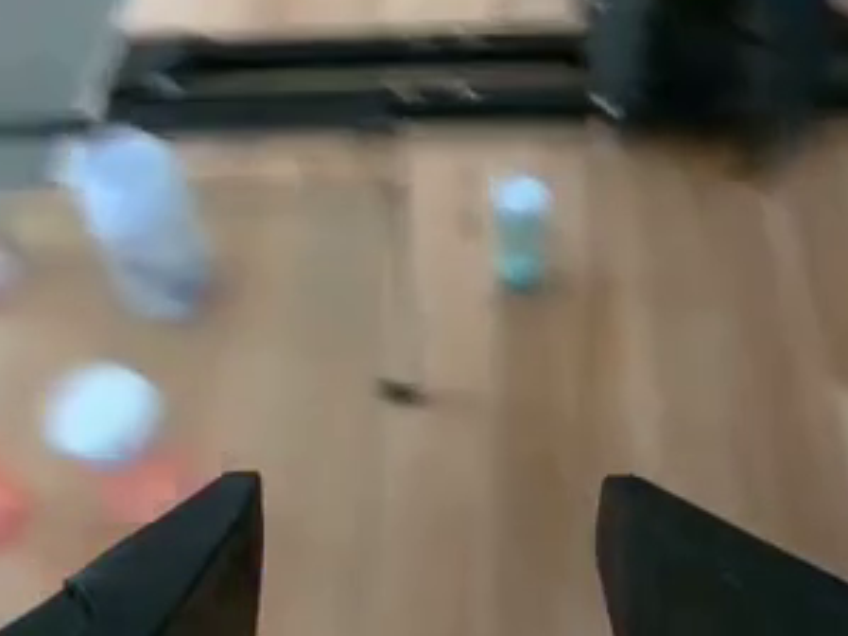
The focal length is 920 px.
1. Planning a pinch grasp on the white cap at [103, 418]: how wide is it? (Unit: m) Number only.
0.029
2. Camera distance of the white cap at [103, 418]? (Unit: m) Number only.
0.231
